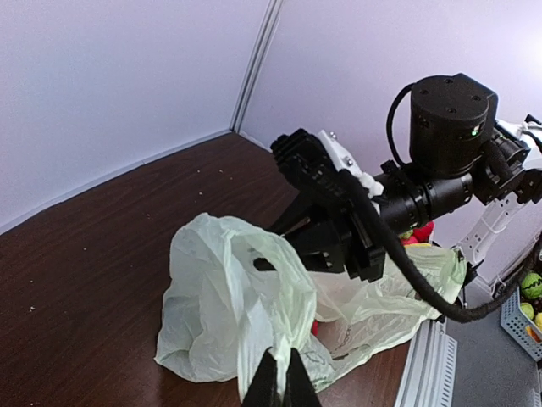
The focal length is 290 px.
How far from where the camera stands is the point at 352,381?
15.27 inches

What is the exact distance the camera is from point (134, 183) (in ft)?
1.84

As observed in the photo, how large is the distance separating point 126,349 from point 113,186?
1.166 ft

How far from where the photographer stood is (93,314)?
0.33 metres

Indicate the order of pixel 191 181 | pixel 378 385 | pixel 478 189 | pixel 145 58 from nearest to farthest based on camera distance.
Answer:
pixel 478 189 → pixel 378 385 → pixel 145 58 → pixel 191 181

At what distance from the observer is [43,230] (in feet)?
1.28

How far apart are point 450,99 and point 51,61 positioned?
1.730 feet

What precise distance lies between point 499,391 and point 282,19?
44.49 inches

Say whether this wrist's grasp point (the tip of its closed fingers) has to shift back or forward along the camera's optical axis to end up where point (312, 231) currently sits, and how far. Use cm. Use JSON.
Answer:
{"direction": "forward", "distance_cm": 12.0}

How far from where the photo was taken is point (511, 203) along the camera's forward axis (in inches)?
15.31

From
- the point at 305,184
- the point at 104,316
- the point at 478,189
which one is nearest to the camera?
the point at 305,184

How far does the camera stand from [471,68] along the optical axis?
545mm

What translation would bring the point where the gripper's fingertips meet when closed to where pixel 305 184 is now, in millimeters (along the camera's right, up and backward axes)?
(14, 69, -70)

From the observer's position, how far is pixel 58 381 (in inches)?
9.56

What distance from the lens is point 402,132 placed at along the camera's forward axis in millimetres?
705

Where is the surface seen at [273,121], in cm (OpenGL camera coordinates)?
(-1.4, 28.9, -88.4)

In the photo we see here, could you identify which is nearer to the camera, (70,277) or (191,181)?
(70,277)

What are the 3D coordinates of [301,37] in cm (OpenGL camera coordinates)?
(6.8, 50.2, -71.8)

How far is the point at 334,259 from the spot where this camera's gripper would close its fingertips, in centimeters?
13.4

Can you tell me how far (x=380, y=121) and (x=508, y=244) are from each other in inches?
21.11

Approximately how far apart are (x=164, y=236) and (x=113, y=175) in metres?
0.21

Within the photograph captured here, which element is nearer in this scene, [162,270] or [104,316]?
[104,316]

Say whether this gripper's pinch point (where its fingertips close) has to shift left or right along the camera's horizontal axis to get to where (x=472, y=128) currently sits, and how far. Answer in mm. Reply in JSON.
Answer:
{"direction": "right", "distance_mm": 125}

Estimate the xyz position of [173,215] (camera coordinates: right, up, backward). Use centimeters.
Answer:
(-20.6, -0.7, -53.5)

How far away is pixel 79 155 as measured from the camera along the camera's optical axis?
468 mm

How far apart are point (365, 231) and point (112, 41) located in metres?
0.52

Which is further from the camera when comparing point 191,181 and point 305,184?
point 191,181
